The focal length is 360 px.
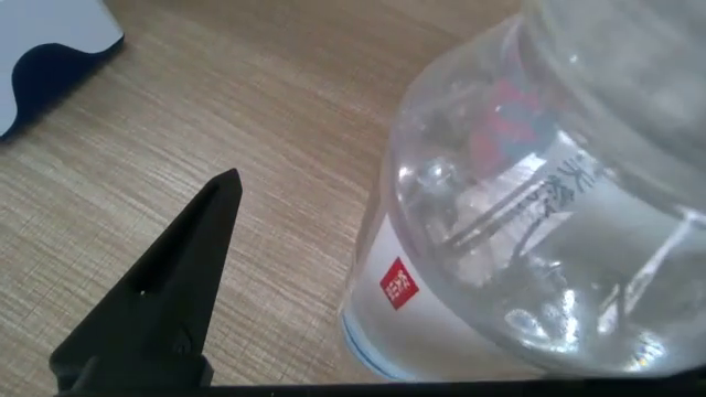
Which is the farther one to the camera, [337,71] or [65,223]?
[337,71]

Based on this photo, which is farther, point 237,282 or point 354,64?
point 354,64

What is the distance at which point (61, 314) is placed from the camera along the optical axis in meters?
0.176

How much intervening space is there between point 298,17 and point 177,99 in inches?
4.28

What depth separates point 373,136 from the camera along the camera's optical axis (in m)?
0.238

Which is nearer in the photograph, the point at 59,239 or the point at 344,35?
the point at 59,239

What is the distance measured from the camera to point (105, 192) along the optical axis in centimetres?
20.2

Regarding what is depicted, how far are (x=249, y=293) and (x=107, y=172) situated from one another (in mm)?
110

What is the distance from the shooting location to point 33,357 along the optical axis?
16.8 centimetres

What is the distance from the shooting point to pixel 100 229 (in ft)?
0.637

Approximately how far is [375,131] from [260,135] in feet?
0.243

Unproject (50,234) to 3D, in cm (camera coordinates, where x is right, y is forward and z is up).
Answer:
(-16.1, 19.0, -2.0)

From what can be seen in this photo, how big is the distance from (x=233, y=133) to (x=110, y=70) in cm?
9.4

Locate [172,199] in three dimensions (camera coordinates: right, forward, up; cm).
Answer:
(-10.3, 20.6, -0.1)

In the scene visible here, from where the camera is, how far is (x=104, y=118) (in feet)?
0.722

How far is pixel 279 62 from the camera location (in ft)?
0.826

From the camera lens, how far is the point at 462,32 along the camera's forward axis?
27.9 cm

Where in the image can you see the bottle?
(530, 199)
